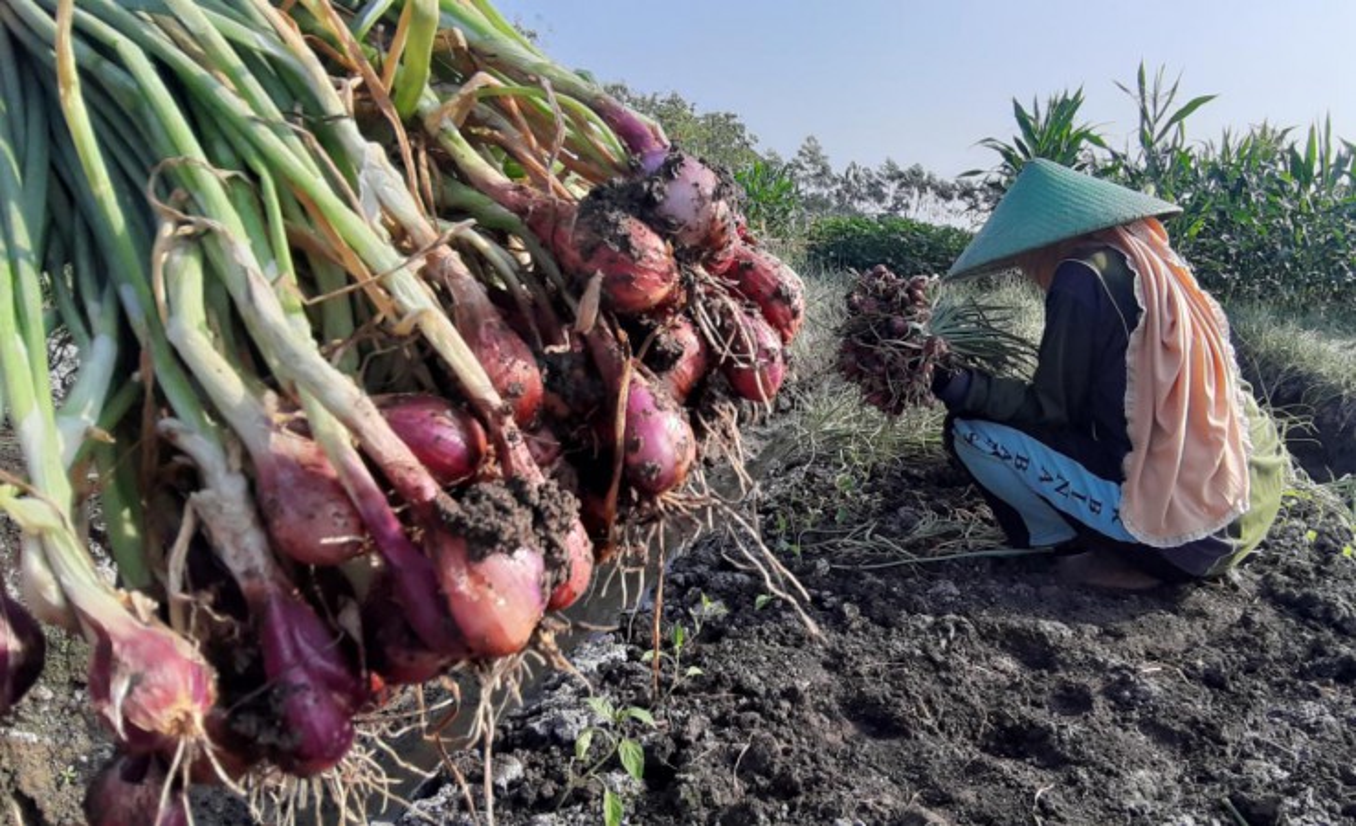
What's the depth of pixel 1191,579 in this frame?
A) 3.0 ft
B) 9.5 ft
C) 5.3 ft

B

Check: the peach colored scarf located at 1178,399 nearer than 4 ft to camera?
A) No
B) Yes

A

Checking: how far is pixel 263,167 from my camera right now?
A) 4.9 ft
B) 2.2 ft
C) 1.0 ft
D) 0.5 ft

A

